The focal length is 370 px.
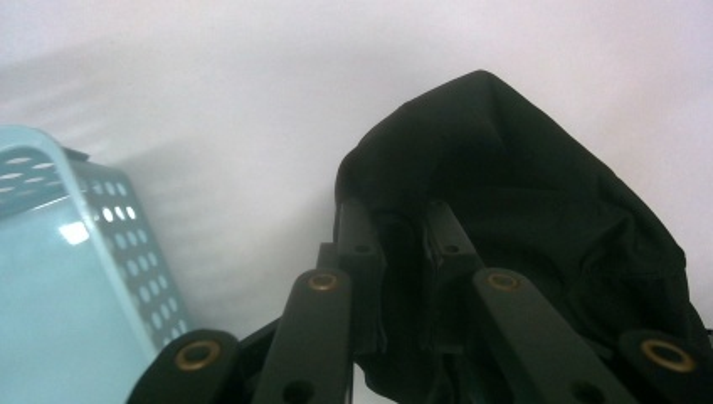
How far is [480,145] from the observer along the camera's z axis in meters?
0.133

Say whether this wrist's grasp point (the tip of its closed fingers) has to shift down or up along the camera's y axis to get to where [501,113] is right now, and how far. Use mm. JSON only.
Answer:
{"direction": "up", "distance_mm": 41}

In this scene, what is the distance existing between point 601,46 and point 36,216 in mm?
438

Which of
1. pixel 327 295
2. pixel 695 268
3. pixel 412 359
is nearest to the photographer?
pixel 327 295

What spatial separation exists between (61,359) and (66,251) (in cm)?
6.8

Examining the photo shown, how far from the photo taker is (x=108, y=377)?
234mm

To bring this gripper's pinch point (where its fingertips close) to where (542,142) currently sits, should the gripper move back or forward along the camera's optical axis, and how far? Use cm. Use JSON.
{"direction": "forward", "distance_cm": 2.5}

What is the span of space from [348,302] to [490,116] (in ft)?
0.327

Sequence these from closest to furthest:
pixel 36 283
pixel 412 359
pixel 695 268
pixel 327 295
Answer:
pixel 327 295 < pixel 412 359 < pixel 36 283 < pixel 695 268

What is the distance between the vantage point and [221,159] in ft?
0.813

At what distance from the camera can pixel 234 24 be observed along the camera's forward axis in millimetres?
247

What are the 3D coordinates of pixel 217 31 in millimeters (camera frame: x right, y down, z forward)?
(-94, -116, 245)

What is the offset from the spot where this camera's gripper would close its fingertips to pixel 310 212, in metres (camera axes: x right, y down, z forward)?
(-0.043, 0.000, 0.147)

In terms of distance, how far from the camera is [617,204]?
0.472 feet

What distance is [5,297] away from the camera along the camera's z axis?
0.728 feet

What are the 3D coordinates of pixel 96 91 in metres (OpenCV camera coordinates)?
(-0.166, -0.071, 0.231)

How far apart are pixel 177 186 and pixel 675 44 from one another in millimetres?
432

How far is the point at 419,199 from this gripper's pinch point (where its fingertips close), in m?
0.014

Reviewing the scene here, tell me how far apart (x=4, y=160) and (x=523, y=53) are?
33.4cm

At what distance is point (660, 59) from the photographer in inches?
12.62

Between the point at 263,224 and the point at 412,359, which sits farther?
the point at 263,224

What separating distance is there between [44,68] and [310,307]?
0.266 m

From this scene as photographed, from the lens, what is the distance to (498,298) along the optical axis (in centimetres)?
6.6

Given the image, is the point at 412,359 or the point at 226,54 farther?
the point at 226,54

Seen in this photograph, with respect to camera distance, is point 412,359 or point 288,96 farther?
point 288,96

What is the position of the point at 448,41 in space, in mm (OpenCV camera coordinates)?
(70, -124, 279)

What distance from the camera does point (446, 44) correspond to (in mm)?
279
